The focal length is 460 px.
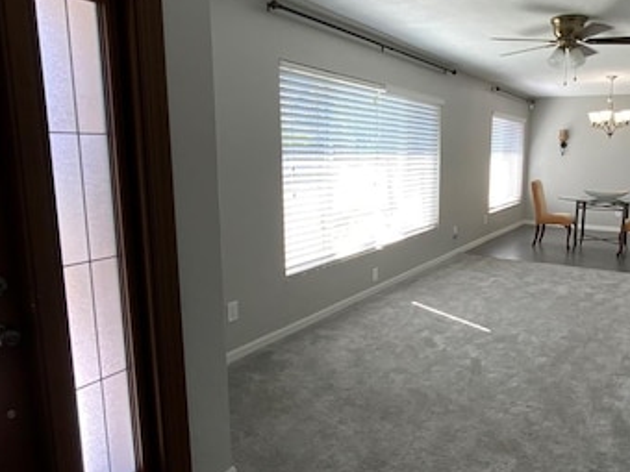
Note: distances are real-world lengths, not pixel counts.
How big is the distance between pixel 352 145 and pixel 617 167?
5527 mm

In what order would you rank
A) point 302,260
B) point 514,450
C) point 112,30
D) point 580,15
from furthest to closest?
point 302,260
point 580,15
point 514,450
point 112,30

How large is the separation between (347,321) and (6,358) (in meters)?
2.56

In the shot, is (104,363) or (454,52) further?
(454,52)

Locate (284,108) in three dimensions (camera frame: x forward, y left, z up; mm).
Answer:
(3320, 168, 901)

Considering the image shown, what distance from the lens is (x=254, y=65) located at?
308cm

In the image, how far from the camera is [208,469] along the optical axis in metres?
2.05

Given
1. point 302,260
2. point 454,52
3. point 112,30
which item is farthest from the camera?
point 454,52

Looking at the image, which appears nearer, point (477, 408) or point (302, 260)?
point (477, 408)

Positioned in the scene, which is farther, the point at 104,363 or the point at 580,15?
the point at 580,15

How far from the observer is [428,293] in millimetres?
4350

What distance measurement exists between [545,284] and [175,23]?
4123 mm

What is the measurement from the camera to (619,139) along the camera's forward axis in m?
6.63

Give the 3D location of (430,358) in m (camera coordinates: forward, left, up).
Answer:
(3.06, -0.80, -0.82)

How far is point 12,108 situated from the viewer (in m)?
1.38

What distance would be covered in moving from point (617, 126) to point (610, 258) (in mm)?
2479

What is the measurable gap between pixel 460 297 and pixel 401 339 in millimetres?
1105

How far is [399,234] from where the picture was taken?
467 cm

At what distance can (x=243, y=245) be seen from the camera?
3.22m

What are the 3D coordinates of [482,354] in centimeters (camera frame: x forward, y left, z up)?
(304, -117, -81)

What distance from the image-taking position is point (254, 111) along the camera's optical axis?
3123mm

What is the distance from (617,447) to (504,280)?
107 inches

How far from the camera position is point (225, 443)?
2105 mm
